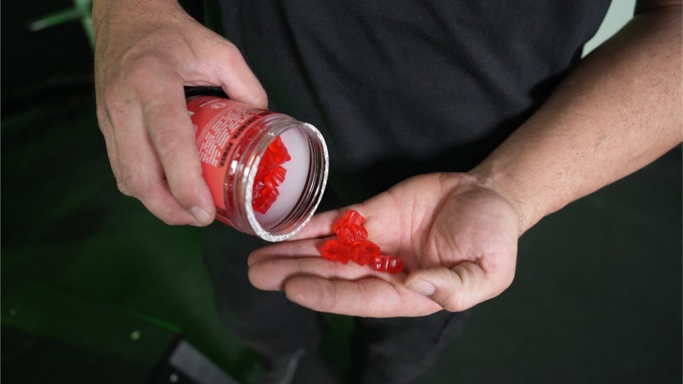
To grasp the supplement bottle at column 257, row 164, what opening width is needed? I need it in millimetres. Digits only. 66
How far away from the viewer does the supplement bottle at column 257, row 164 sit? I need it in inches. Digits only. 11.8
